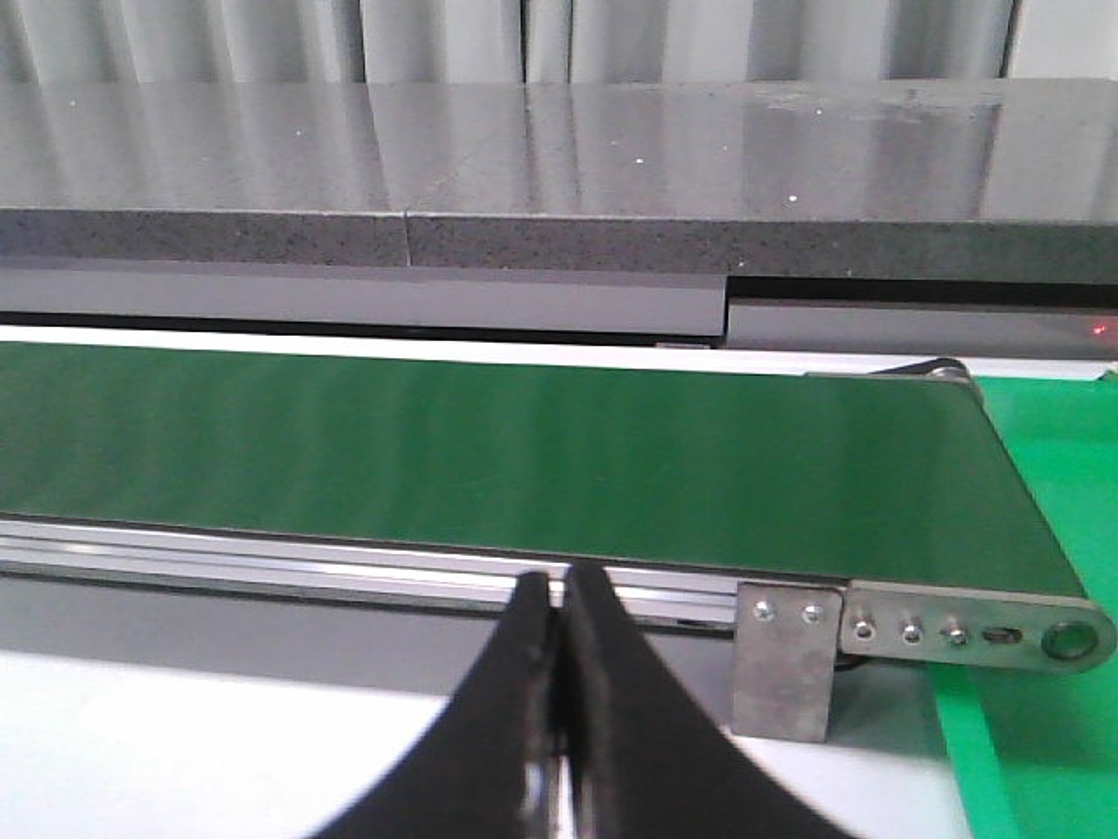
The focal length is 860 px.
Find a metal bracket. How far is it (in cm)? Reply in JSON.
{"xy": [786, 642], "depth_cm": 29.5}
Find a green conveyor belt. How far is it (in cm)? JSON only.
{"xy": [1038, 759], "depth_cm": 30.3}
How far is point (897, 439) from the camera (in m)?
0.364
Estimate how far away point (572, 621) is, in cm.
9.6
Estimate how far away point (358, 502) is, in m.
0.335
